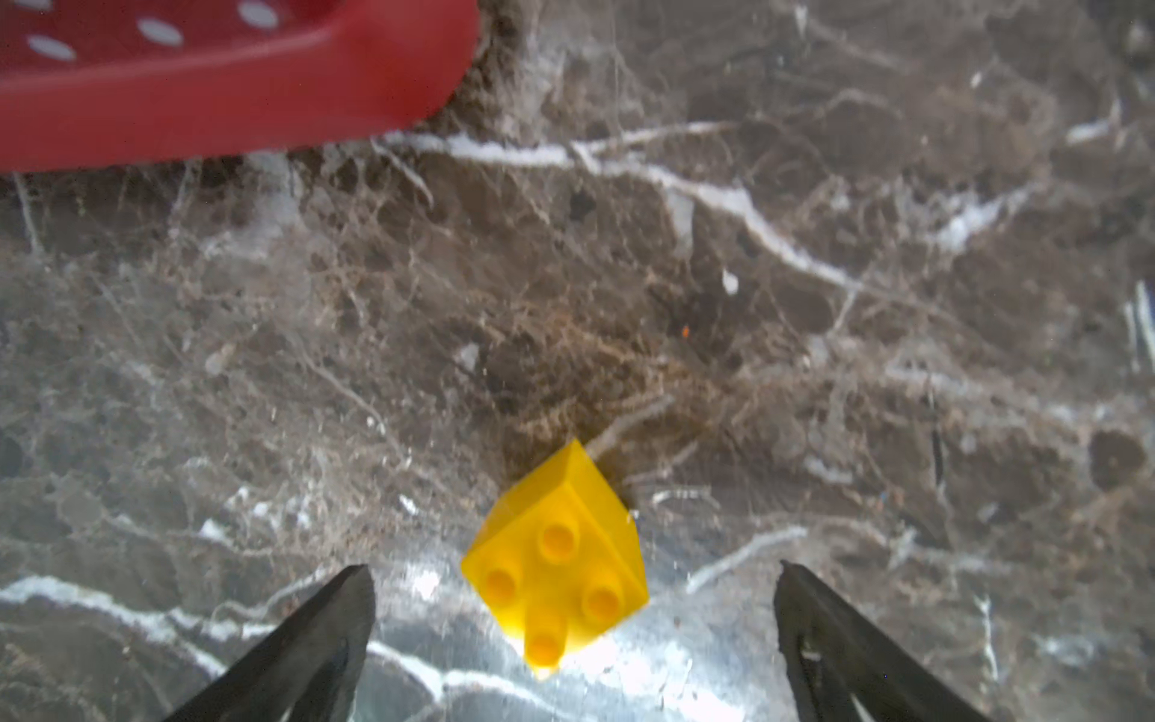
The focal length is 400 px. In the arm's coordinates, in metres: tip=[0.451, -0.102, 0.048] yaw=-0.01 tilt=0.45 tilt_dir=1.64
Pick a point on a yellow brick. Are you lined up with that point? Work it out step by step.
Yellow brick: at (551, 565)
Where the gripper would land: (572, 590)
Gap right in the picture ≈ -0.004 m
Gap up in the picture ≈ 0.009 m
Picture right, in the arm's axes = (cos(yaw), sin(yaw)) = (cos(-0.01), sin(-0.01)) = (1.000, -0.010)
Picture up, in the arm's axes = (-sin(yaw), cos(yaw)) = (0.010, 1.000)
Move = gap right × picture right + gap up × picture up = -0.004 × (1.000, -0.010) + 0.009 × (0.010, 1.000) = (-0.004, 0.009) m
Goal = tip + move = (0.451, -0.102) + (-0.004, 0.009) = (0.447, -0.093) m
Length of the move = √((-0.004)² + 0.009²) = 0.010 m
Lined up (within 0.02 m)? 0.010 < 0.02, so yes
